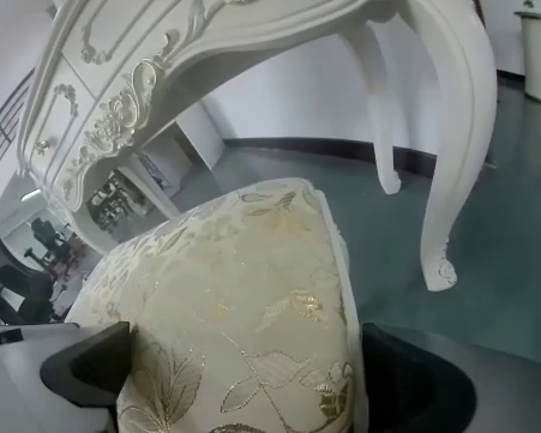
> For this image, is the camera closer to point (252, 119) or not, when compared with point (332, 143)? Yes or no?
No
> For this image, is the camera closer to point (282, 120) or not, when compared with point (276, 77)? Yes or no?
No
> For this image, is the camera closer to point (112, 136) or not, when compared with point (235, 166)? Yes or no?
Yes
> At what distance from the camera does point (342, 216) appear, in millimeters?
About 686 mm
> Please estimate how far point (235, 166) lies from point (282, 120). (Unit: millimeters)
About 584 mm
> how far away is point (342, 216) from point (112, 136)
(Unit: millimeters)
About 716 mm
